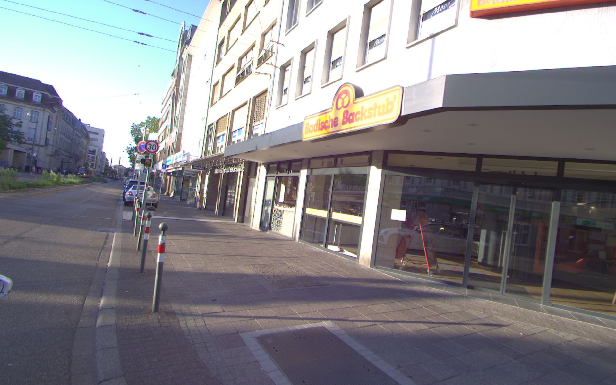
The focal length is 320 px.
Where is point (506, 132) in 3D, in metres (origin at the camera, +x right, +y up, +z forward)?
(3.05, 1.03, 4.92)

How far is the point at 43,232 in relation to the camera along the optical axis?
24.0 ft

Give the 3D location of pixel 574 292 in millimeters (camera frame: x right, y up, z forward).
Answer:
(6395, -2132, 7650)

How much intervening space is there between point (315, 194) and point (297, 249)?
2.46 meters

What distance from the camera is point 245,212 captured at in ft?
53.2

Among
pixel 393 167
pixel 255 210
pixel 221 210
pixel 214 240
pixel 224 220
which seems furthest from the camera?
pixel 221 210

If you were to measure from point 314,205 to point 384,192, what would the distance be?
11.9ft

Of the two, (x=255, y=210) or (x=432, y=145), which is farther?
(x=255, y=210)

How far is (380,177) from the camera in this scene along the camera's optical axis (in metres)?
7.39

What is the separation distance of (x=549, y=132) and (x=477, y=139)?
1087 mm

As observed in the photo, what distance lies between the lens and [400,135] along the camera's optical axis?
19.8 ft

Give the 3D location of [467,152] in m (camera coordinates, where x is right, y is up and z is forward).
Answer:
(3.27, 0.96, 6.53)

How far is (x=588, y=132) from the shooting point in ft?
14.7

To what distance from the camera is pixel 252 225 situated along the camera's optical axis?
14191mm

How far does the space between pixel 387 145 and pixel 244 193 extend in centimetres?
1050

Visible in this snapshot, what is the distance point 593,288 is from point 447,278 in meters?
4.89

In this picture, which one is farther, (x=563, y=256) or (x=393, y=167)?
(x=563, y=256)

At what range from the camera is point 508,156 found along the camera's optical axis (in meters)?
6.24

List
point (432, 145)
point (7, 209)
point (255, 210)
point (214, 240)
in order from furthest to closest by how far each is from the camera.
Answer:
point (255, 210) > point (7, 209) > point (214, 240) > point (432, 145)

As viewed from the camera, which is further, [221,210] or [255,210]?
[221,210]

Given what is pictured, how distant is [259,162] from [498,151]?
10077mm

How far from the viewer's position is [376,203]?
7368mm

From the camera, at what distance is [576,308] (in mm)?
5584
